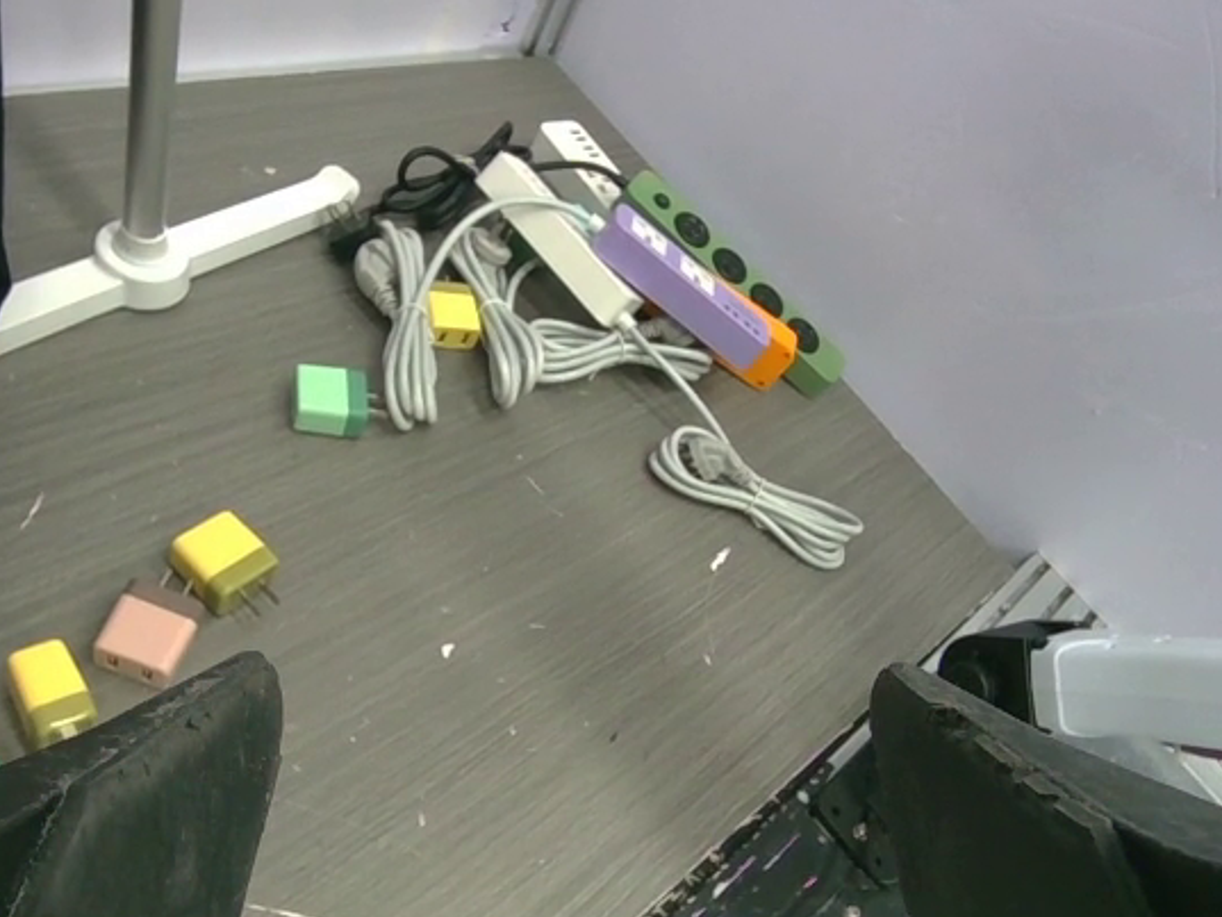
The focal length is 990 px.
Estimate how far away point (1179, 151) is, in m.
0.704
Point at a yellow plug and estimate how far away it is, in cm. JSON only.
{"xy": [224, 563], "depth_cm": 53.4}
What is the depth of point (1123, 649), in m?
0.533
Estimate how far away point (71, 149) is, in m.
0.684
